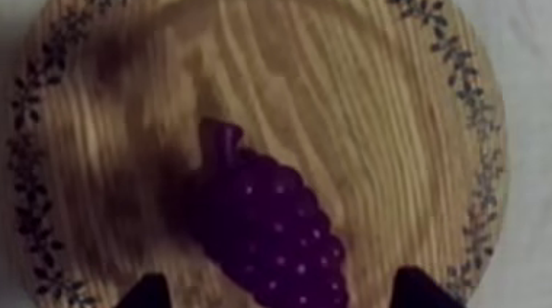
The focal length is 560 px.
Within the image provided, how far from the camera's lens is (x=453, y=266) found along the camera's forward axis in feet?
1.234

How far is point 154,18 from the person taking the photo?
343 millimetres

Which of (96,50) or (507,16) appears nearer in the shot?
(96,50)

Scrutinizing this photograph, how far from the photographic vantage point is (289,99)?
365 mm

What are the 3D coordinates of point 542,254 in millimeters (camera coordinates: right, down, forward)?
(207, 81, 398)

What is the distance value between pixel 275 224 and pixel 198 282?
0.238 ft

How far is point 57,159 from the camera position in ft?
1.085

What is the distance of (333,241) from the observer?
341mm

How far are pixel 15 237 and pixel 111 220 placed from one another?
0.064 meters

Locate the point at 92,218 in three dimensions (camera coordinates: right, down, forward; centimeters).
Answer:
(-11.5, 4.1, 33.8)

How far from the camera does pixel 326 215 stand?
33.9 centimetres

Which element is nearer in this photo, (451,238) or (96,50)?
(96,50)

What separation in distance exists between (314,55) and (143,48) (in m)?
0.112

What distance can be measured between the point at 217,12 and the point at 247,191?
0.118 meters

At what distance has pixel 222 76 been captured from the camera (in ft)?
1.164

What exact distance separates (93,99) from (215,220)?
0.106m

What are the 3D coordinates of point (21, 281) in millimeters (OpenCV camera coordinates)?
(-162, 83, 326)

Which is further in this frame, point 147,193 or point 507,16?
point 507,16

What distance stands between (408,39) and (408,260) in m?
0.153

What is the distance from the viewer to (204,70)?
1.155 ft

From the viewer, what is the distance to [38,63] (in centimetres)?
32.5
